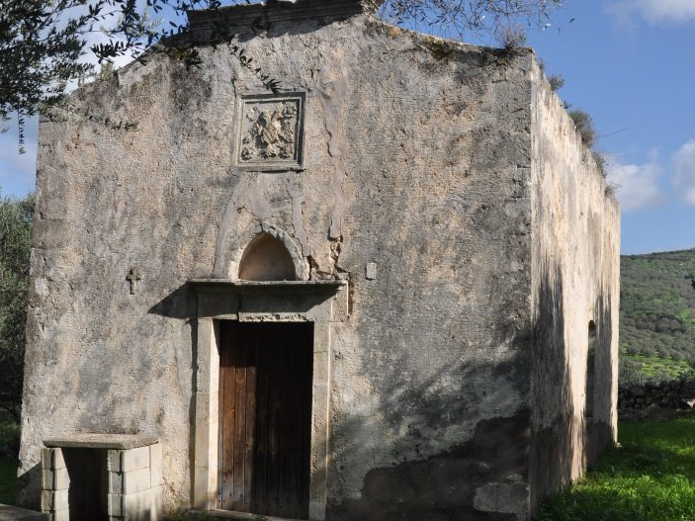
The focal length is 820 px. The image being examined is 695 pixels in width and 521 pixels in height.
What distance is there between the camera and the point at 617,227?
1474 cm

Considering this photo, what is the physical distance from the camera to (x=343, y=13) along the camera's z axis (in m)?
8.23

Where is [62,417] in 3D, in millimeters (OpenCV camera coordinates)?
(-3028, 1674, 8797)

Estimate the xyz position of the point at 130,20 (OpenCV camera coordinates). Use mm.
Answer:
(-1298, -1440, 5031)

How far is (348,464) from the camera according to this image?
25.3 feet

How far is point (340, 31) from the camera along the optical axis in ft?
27.0

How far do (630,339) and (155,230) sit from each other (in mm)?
31964

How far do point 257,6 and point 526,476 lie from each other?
17.3 ft

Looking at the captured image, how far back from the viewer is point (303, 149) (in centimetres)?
819

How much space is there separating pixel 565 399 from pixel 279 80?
483cm

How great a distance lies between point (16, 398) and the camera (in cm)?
1316

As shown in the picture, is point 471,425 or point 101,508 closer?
point 471,425

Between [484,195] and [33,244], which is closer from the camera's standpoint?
[484,195]

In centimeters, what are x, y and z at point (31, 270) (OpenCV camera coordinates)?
(-345, 11, 909)

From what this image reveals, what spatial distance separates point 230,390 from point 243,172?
7.27ft

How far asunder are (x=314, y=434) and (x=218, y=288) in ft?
5.75

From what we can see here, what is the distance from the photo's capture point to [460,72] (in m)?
7.87

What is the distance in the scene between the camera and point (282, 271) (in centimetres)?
838

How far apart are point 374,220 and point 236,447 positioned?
2.69 m

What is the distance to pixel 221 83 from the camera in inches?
339
